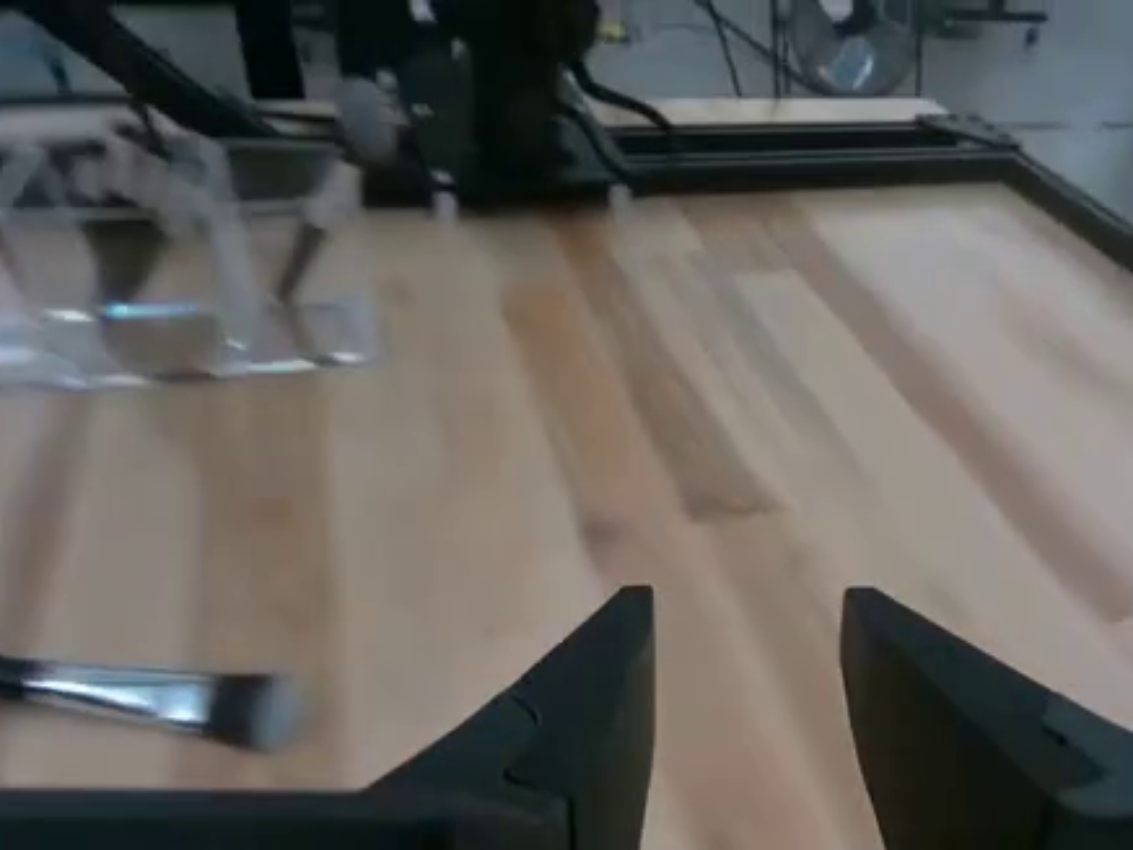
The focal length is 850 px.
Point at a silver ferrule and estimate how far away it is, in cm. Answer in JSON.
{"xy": [128, 690], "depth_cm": 24.1}
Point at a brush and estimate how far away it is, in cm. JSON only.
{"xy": [232, 708], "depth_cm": 23.8}
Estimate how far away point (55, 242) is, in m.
0.308
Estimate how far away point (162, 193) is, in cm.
31.6
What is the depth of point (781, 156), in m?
0.579
